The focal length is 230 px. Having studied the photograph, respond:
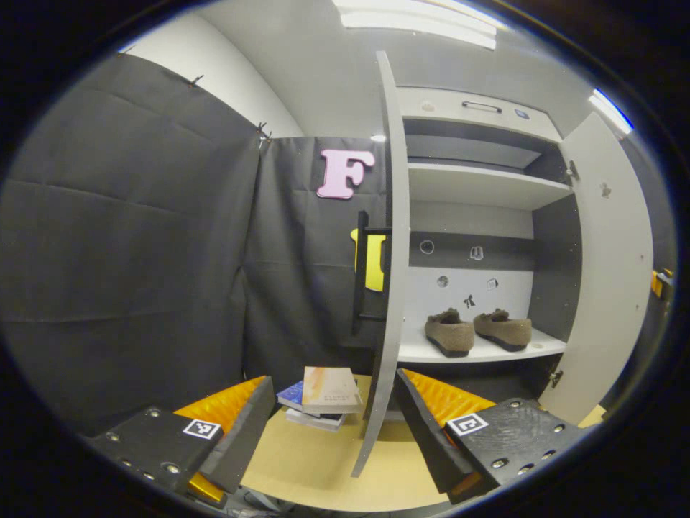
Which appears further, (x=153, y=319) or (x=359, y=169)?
(x=359, y=169)

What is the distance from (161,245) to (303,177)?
31.49 inches

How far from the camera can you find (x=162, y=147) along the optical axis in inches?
21.09

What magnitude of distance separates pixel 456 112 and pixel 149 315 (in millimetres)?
1194

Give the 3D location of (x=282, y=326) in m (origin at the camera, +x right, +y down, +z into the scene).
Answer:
(-0.298, 0.367, 1.027)

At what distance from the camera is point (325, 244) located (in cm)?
109.3

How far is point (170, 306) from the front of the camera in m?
0.644

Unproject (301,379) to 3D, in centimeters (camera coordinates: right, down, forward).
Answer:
(-20.8, 68.8, 99.4)

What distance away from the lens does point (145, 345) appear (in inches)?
20.16

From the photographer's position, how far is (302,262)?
3.533 feet

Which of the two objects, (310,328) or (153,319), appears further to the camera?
(310,328)

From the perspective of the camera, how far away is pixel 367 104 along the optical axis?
212.1cm

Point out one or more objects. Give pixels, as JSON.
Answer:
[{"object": "light wooden floor", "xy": [318, 460]}]

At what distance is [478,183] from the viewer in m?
0.506

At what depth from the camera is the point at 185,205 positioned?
702 millimetres

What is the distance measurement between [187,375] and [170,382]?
0.093 meters

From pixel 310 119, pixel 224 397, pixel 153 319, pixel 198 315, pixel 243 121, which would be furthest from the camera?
pixel 310 119

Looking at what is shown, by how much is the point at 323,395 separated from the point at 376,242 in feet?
2.551
